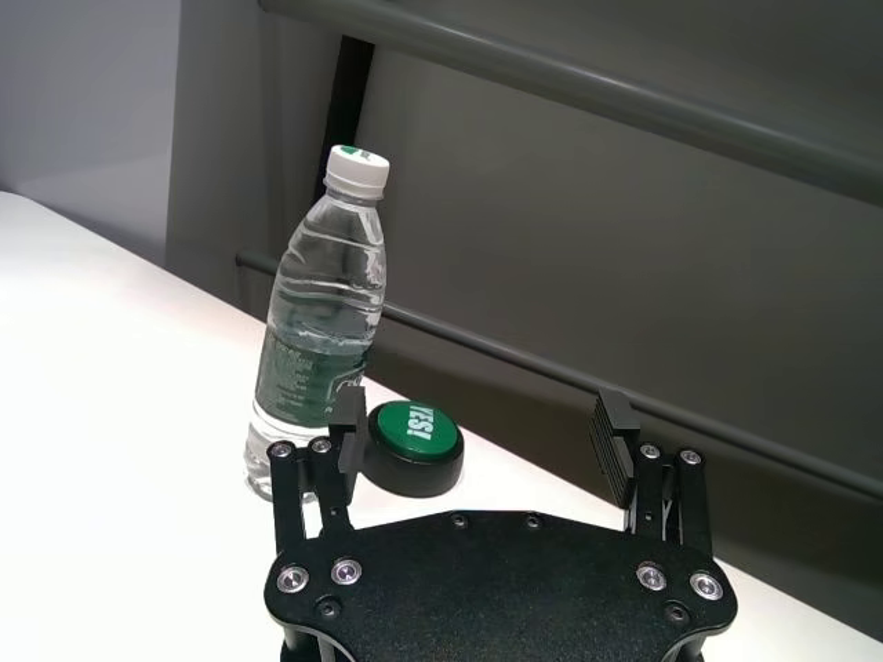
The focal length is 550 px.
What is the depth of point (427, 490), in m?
0.380
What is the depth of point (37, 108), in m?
0.577
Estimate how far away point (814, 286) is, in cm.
74.4
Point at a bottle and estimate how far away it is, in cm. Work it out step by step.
Position in the image: (329, 288)
Edges: (267, 314), (373, 335)
Span in pixels = sqrt((373 - 267)**2 + (335 - 314)**2) = 108 px
Real span ~ 5.3 cm
Distance = focal length * real span / span in pixels = 550 * 5.3 / 108 = 27.0 cm
